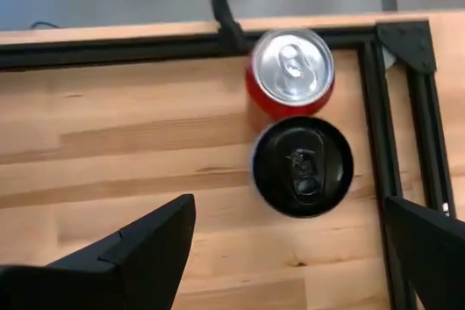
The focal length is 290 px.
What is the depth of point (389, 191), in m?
0.298
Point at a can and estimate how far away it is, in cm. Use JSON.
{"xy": [290, 66], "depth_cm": 18.8}
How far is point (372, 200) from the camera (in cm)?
30.8
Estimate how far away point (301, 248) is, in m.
0.298
